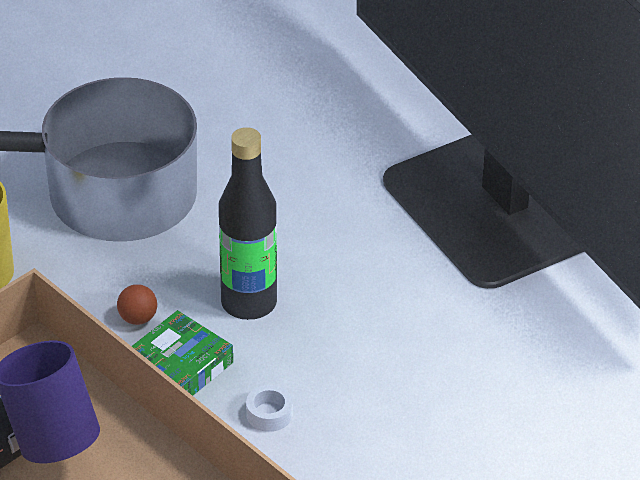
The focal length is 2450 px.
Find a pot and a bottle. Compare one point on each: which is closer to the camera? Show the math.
Pot: pixel (117, 146), depth ≈ 279.9 cm
Bottle: pixel (247, 233), depth ≈ 251.8 cm
Comparison: 251.8 < 279.9
Closer: bottle
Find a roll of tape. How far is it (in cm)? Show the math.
Location: (269, 419)
Opposite edges: (246, 408), (292, 408)
Size in the image = 292 - 246 = 46 px
True size ≈ 4.7 cm
Depth = focal length * true size / size in the image = 2450 * 4.7 / 46 = 250.3 cm
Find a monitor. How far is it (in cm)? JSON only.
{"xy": [526, 132], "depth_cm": 258.6}
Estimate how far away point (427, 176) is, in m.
2.757
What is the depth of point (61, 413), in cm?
234.7
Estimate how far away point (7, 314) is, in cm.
255.3
